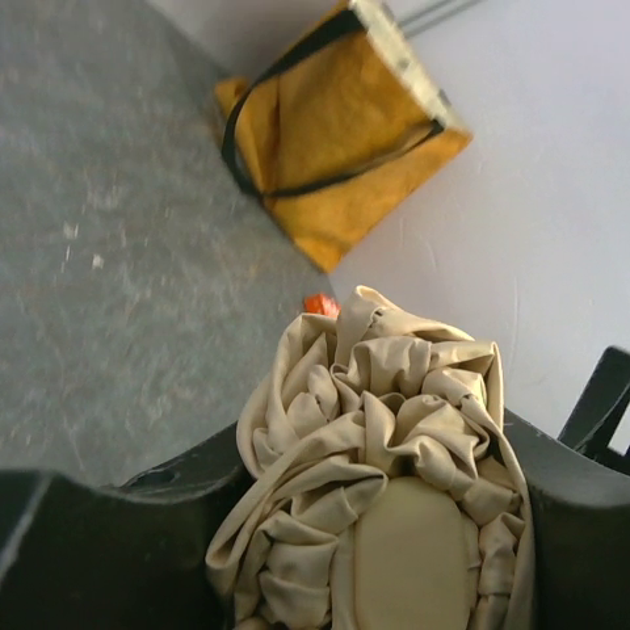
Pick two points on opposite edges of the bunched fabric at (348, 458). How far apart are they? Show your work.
True size: about 4.5 cm
Edges: (242, 458), (515, 458)
Size in pixels = 515 - 242 = 273 px
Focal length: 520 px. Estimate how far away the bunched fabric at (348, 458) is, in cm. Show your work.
Depth = focal length * true size / size in pixels = 520 * 4.5 / 273 = 8.6 cm
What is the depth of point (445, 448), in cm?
8.4
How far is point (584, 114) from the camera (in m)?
0.789
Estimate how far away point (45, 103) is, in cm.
34.9
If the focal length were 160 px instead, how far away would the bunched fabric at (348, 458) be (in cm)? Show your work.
Depth = focal length * true size / size in pixels = 160 * 4.5 / 273 = 2.6 cm
